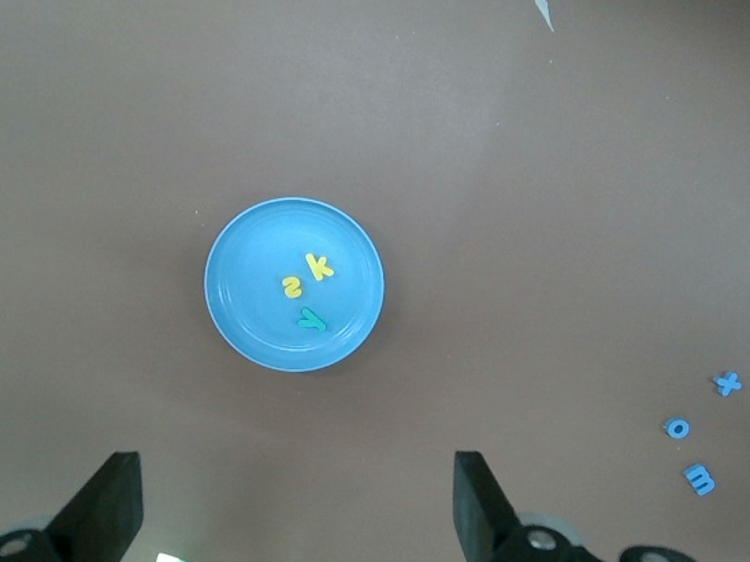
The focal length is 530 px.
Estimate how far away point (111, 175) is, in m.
0.590
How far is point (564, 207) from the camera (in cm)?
59.4
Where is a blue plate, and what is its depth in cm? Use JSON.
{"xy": [293, 276], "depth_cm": 60.2}
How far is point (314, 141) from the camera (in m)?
0.582
